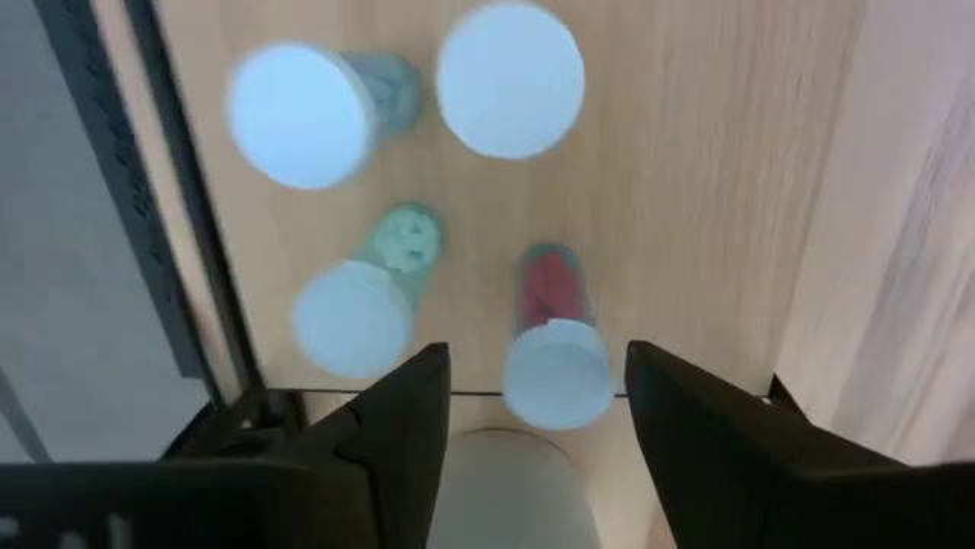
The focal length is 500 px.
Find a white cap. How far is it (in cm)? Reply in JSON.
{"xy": [559, 388], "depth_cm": 11.5}
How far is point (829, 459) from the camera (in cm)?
5.8
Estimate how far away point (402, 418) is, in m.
0.071
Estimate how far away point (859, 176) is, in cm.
19.3
